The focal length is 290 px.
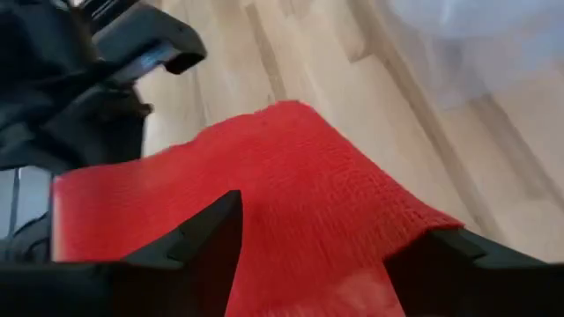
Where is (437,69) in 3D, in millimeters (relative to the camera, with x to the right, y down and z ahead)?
(141, -79, 253)

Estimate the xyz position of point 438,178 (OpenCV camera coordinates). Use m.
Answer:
(0.127, 0.017, 0.227)

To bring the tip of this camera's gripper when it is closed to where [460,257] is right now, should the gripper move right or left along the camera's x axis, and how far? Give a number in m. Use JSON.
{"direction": "right", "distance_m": 0.028}

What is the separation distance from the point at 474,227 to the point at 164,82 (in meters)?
0.41

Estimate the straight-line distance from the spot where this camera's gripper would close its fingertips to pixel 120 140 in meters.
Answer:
0.14

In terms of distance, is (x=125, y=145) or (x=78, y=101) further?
(x=125, y=145)

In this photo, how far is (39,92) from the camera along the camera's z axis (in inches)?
5.91

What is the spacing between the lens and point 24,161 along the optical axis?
0.540 ft

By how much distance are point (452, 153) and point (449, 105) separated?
4.4 centimetres

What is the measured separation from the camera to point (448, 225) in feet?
0.24

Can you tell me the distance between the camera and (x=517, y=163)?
0.21 m

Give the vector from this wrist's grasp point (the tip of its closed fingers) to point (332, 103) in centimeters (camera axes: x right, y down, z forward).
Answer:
(4.2, -7.3, 18.1)

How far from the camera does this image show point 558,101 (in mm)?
210

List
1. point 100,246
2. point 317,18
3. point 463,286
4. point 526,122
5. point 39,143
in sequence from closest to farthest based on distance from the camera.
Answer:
point 463,286 → point 100,246 → point 39,143 → point 526,122 → point 317,18

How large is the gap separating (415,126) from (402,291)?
196mm

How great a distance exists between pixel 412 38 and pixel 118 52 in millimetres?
253

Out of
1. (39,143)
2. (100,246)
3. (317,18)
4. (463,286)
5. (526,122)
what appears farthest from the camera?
(317,18)

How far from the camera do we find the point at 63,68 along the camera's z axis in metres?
0.15

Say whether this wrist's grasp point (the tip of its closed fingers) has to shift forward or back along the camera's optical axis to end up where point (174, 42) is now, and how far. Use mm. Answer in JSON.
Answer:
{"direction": "forward", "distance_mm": 42}

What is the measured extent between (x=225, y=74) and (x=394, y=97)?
212 millimetres

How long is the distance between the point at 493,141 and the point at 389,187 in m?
0.17

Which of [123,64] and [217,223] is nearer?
[217,223]

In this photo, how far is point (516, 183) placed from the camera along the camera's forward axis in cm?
20.3

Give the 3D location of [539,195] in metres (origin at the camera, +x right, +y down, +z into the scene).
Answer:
(0.181, 0.027, 0.196)

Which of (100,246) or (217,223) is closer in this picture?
(217,223)

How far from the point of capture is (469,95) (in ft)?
0.78

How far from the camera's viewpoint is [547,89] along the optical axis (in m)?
0.21
